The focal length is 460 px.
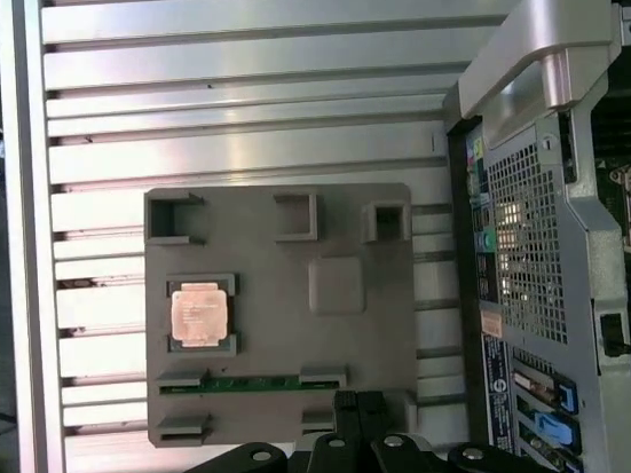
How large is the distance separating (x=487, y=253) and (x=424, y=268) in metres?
0.058

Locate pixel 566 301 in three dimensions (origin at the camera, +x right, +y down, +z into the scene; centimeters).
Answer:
(12.9, 3.4, 22.8)

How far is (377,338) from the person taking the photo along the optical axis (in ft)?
1.207

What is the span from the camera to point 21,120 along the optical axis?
384mm

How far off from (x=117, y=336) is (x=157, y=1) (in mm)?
283

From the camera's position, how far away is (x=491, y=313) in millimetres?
333

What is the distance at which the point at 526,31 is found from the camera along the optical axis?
22.2cm

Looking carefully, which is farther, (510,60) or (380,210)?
(380,210)

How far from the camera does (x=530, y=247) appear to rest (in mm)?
266

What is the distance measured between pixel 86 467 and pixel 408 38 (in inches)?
17.57

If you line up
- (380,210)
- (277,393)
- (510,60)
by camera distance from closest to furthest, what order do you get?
(510,60) < (380,210) < (277,393)

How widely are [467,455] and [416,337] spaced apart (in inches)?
10.36

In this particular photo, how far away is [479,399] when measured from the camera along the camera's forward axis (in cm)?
35.6

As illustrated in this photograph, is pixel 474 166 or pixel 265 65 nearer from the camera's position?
pixel 474 166

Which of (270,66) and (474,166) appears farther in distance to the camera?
(270,66)

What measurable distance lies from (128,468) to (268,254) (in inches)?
8.26

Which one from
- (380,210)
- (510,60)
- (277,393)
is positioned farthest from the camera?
(277,393)

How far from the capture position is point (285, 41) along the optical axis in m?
0.385

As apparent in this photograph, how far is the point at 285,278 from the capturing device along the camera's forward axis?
36.9 cm

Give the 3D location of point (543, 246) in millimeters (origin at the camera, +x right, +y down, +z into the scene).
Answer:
(127, 6, 248)

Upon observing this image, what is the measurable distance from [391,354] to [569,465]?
156 mm

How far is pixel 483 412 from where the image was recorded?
14.00 inches

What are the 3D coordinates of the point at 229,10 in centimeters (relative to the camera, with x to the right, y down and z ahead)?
(-7.3, -19.2, 38.6)
